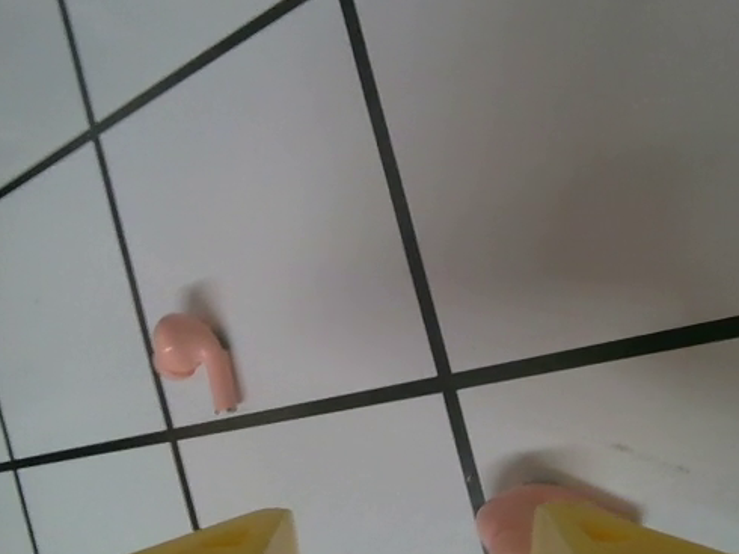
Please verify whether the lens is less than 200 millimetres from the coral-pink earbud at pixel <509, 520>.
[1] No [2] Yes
2

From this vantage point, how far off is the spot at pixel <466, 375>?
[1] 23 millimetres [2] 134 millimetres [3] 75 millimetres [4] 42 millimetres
2

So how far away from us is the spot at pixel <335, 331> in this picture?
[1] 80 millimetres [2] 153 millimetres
2

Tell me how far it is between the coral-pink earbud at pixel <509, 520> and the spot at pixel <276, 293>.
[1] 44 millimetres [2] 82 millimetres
2

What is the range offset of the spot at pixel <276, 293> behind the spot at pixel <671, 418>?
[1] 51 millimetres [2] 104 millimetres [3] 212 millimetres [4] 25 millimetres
1

